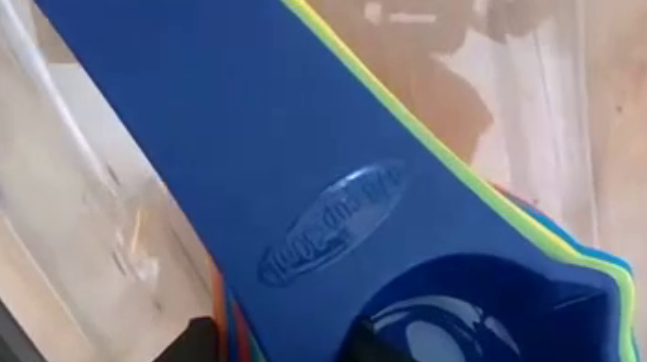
[request] the depth at the spot at pixel (x=71, y=130) (millimeters)? Answer in a sentence.
[reply] Its depth is about 138 mm.
[request] Give the range difference of the spot at pixel (x=454, y=119) relative to the measuring cups seen at (x=378, y=271). Give it in millimeters. Tell me briefly.
[reply] By about 62 mm.
[request] Answer this for the image: the spot at pixel (x=105, y=143) closer to the camera than the handle starts seen at (x=281, y=327)?
[reply] no
